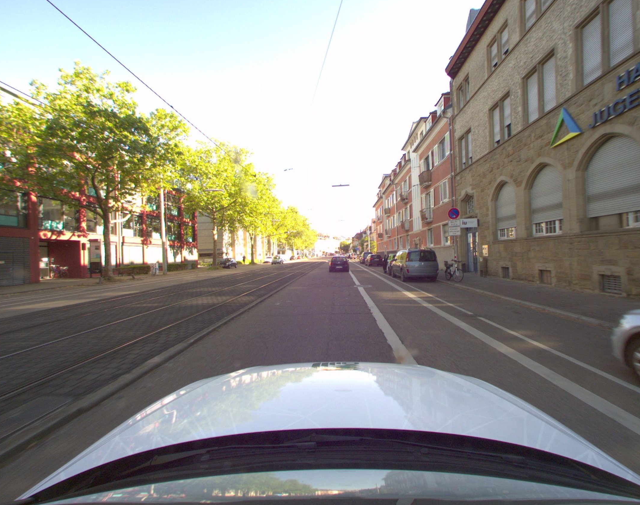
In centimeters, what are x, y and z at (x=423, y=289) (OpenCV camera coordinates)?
(440, 154, 1211)

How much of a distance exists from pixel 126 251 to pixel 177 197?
329 inches

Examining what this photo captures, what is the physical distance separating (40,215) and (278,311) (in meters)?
23.3

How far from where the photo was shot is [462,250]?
1847 cm

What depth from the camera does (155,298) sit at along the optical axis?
404 inches

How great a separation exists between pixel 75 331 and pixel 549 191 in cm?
1501

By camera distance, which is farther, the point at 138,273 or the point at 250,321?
the point at 138,273

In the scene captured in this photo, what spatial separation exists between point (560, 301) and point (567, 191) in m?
4.20

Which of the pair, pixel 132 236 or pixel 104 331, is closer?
pixel 104 331

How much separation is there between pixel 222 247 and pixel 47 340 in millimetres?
49288

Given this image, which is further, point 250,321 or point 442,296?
point 442,296

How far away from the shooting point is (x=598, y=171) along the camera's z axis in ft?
28.9

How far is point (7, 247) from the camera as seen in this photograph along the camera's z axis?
18929 mm

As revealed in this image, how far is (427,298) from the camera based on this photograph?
969 centimetres

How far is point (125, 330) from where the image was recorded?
567cm

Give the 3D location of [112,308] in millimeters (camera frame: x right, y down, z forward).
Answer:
(-5793, 1549, 8368)

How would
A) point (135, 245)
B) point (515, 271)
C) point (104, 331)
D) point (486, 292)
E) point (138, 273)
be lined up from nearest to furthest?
point (104, 331) → point (486, 292) → point (515, 271) → point (138, 273) → point (135, 245)

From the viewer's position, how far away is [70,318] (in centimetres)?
727

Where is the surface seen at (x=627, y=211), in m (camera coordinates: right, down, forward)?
(8.75, -1.16, 7.85)

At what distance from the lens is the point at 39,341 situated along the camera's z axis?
5154mm

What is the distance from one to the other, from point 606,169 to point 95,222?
32.9m

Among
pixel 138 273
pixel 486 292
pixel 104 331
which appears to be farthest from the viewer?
pixel 138 273

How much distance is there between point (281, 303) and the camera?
9026 mm
